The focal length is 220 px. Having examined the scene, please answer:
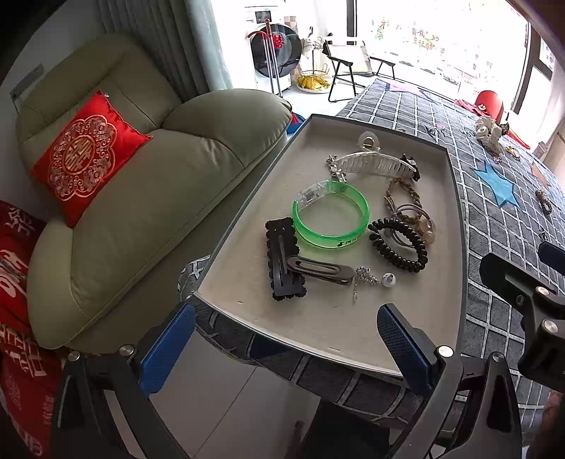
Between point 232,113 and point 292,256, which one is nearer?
point 292,256

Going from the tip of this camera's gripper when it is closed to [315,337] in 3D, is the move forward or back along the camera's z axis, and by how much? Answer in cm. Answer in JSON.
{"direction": "forward", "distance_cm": 2.7}

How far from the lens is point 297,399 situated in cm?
55.7

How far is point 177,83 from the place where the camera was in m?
0.68

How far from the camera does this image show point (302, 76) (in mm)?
1654

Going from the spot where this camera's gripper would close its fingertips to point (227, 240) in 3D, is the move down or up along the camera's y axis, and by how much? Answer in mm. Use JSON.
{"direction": "up", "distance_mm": 36}

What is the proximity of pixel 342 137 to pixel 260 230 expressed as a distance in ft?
0.62

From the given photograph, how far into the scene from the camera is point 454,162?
258mm

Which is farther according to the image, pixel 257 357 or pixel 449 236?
pixel 449 236

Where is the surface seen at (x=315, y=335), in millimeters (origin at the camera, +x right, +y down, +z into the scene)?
(24, 73, 159)

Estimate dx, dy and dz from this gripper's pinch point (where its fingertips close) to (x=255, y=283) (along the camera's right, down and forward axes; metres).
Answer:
(-0.025, 0.001, 0.054)

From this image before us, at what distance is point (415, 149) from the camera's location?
0.25 meters

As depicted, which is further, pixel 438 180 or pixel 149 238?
pixel 149 238

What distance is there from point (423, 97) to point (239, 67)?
2.635 ft

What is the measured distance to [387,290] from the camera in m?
0.17

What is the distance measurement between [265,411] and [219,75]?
4.026 ft

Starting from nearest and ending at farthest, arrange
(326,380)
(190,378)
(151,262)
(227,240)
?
(326,380) → (227,240) → (151,262) → (190,378)

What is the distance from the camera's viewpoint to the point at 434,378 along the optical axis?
2.05 inches

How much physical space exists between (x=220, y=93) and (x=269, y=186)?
22.29 inches

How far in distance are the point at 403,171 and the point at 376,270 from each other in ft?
0.44

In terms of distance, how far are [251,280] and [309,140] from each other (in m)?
0.21

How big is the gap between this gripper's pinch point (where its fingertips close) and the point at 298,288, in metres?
0.04

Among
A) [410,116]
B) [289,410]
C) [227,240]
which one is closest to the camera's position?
[227,240]

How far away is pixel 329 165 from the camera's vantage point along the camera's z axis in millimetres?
253

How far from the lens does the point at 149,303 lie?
0.46 meters

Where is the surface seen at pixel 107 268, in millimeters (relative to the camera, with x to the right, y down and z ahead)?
(-380, 57, 353)

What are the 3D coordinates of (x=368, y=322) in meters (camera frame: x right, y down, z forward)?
(0.067, 0.065, 0.159)
